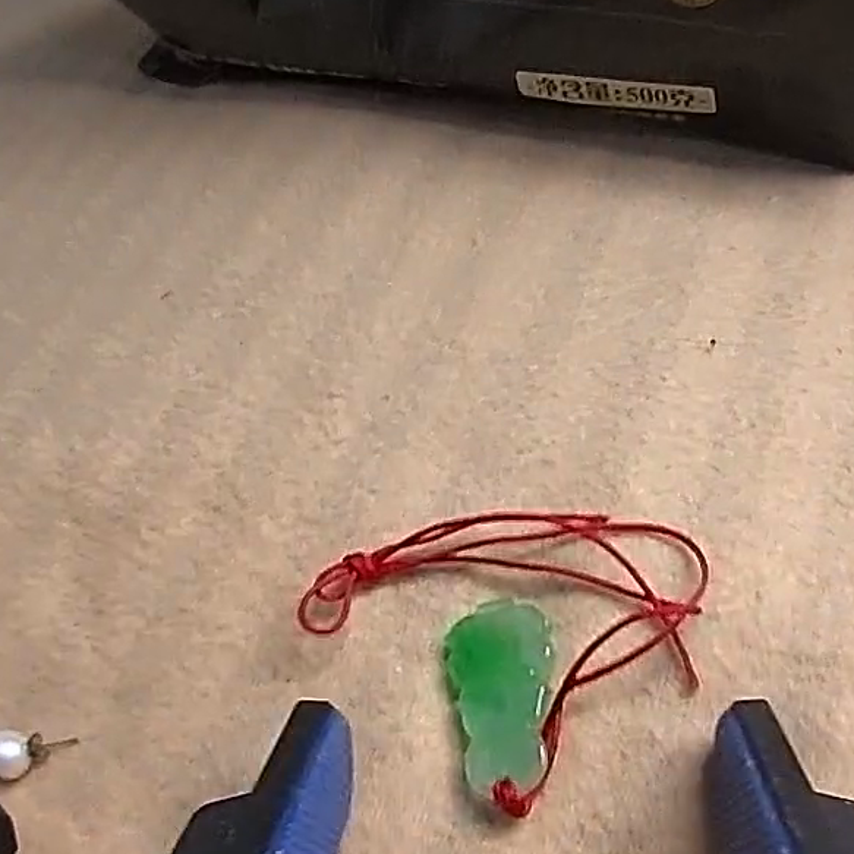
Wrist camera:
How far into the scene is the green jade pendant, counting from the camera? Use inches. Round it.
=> It's 5 in away.
